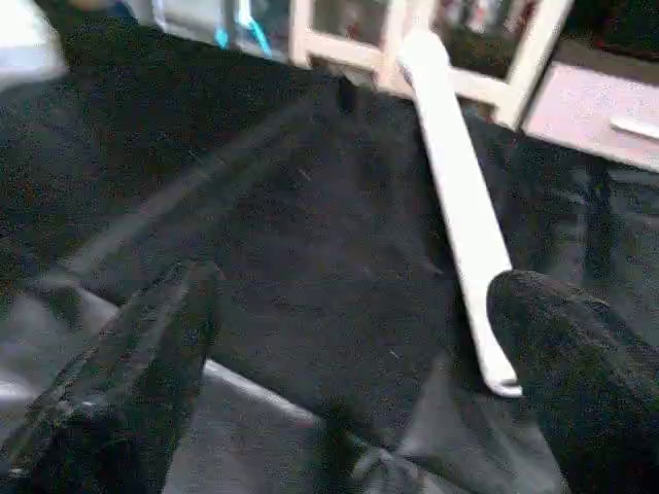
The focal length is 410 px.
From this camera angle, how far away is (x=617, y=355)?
0.07 m

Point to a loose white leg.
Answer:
(458, 197)

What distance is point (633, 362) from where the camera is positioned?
64 millimetres

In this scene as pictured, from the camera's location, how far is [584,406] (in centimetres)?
6.9

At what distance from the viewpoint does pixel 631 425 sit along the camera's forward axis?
2.40 inches
